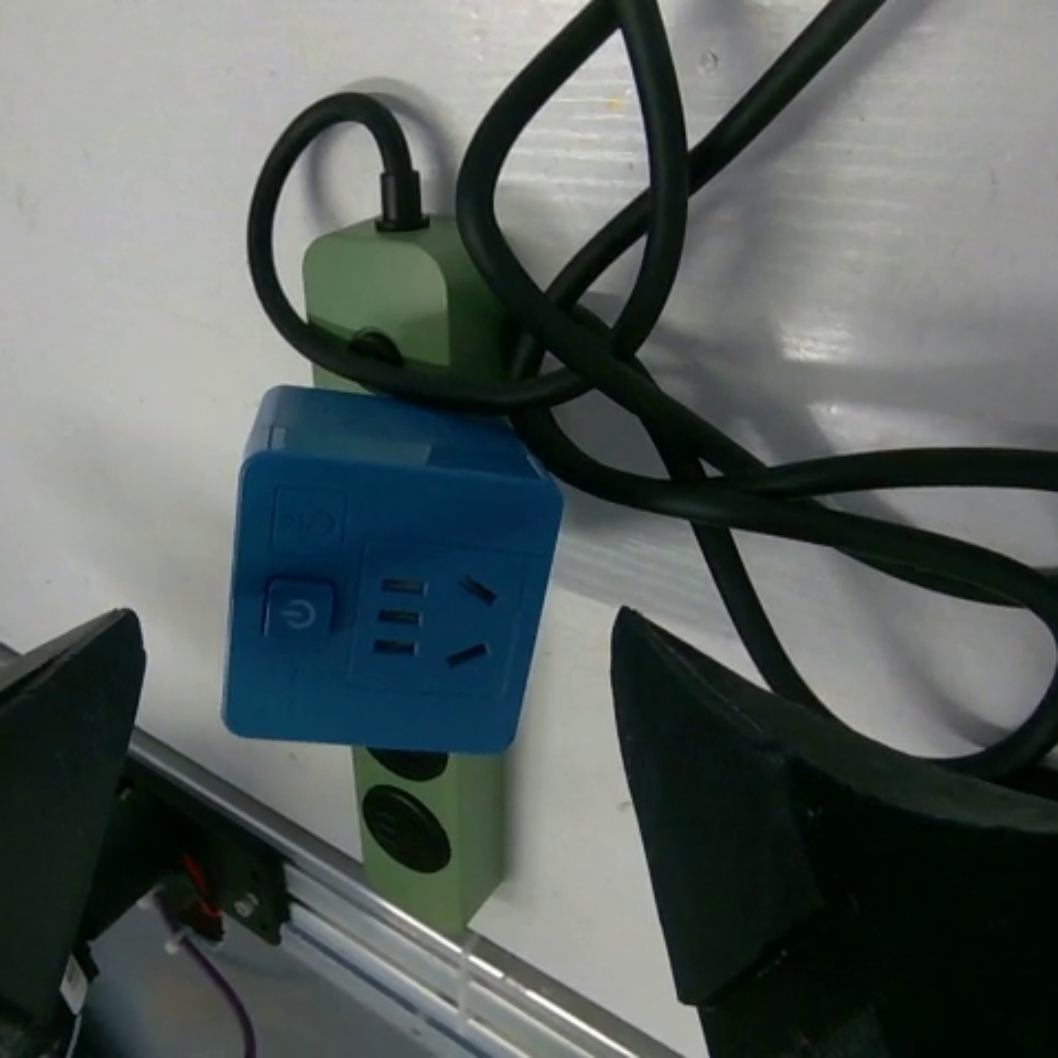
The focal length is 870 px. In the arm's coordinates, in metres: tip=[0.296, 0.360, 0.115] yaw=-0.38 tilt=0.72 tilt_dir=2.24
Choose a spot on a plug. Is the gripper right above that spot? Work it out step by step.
Plug: pixel (386, 560)
Spot straight below the gripper: (426, 590)
Offset right in the picture ≈ -0.006 m
Offset up in the picture ≈ 0.005 m
Picture right, in the arm's axes = (cos(yaw), sin(yaw)) = (cos(-0.38), sin(-0.38)) = (0.929, -0.371)
Picture up, in the arm's axes = (-sin(yaw), cos(yaw)) = (0.371, 0.929)
Move = offset right × picture right + offset up × picture up = -0.006 × (0.929, -0.371) + 0.005 × (0.371, 0.929) = (-0.004, 0.007) m
Target = tip + move = (0.296, 0.360) + (-0.004, 0.007) = (0.292, 0.367) m
Length of the move = √((-0.004)² + 0.007²) = 0.008 m
Lined up (within 0.02 m)? 0.008 < 0.02, so yes
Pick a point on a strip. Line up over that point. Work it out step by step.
Strip: pixel (426, 832)
Spot straight below the gripper: (426, 590)
Offset right in the picture ≈ -0.039 m
Offset up in the picture ≈ -0.149 m
Picture right, in the arm's axes = (cos(yaw), sin(yaw)) = (cos(-0.38), sin(-0.38)) = (0.929, -0.371)
Picture up, in the arm's axes = (-sin(yaw), cos(yaw)) = (0.371, 0.929)
Move = offset right × picture right + offset up × picture up = -0.039 × (0.929, -0.371) + (-0.149) × (0.371, 0.929) = (-0.092, -0.124) m
Target = tip + move = (0.296, 0.360) + (-0.092, -0.124) = (0.204, 0.236) m
Length of the move = √((-0.092)² + (-0.124)²) = 0.154 m
Lined up before the move (within 0.02 m)? 0.154 ≥ 0.02, so no
